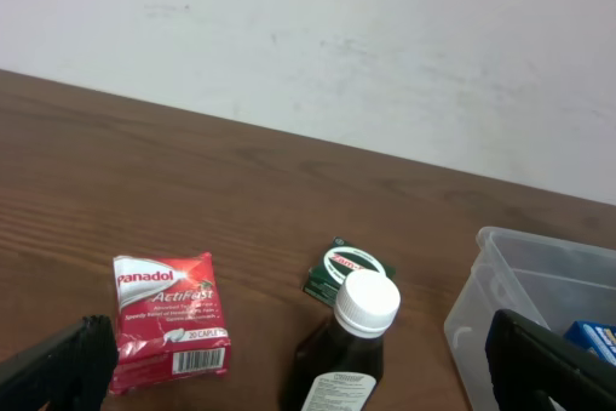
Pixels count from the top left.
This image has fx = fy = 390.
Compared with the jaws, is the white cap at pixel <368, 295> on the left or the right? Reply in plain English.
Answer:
To center on the white cap at pixel <368, 295>, the arm must translate right.
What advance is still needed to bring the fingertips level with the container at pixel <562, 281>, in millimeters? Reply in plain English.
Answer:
The remaining forward travel before the fingers are even with the container at pixel <562, 281> is 180 millimeters.
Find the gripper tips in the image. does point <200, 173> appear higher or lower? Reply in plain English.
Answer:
In the image, point <200, 173> appears higher than the gripper tips.
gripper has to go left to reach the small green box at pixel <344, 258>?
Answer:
No
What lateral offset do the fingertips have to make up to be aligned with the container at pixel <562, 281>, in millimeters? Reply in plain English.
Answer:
Lining my fingers up with the container at pixel <562, 281> takes a sideways move of 217 millimeters to the right.
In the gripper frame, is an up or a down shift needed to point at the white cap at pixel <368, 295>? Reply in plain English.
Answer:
To aim directly at the white cap at pixel <368, 295>, the end effector must shift, in its own frame, down.
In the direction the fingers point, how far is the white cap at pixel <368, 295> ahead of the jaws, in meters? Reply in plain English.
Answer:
In the gripper's forward direction, the gap from the tips to the white cap at pixel <368, 295> measures 0.082 meters.
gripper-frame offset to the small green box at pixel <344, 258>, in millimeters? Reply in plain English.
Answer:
Measured from the fingertips in the gripper's frame, the small green box at pixel <344, 258> lies 46 millimeters to the right, 133 millimeters down and 217 millimeters forward.
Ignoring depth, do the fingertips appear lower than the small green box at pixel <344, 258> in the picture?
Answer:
Yes.
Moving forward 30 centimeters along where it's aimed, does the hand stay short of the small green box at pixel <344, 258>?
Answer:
No
